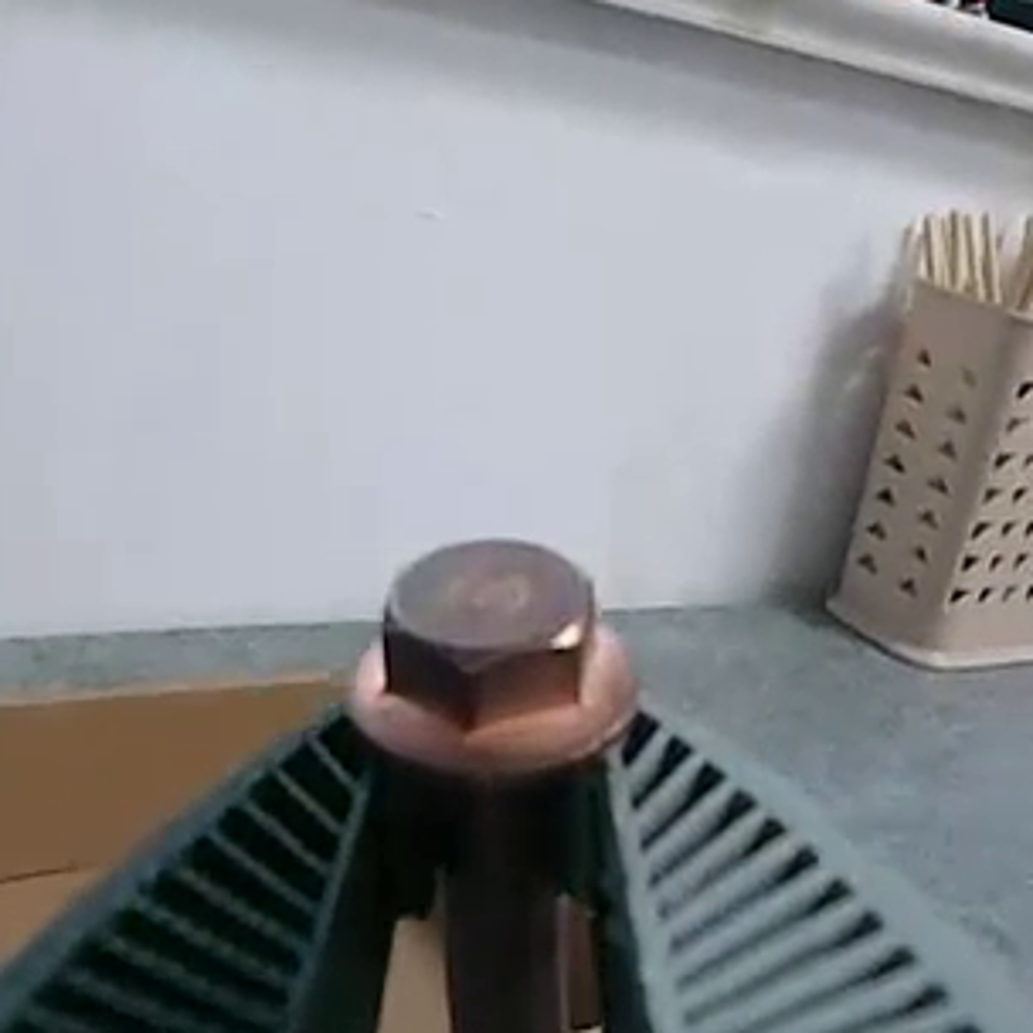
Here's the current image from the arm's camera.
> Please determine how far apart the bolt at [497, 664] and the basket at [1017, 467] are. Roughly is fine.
Straight line: 59 centimetres.
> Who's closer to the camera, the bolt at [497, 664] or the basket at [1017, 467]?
The bolt is closer.
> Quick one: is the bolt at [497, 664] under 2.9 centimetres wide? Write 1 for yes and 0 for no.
1
